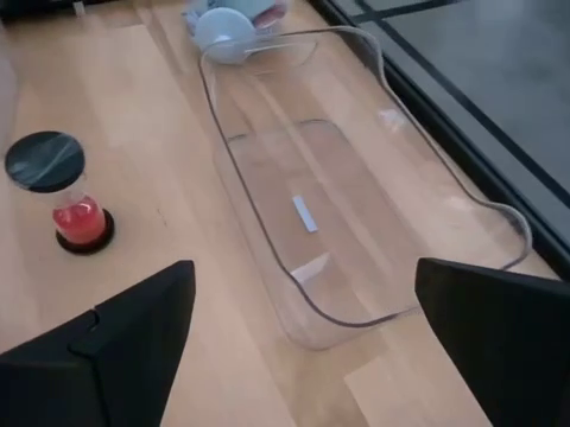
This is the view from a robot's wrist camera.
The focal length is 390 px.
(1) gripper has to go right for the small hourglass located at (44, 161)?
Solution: no
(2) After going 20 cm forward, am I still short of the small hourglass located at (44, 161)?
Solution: no
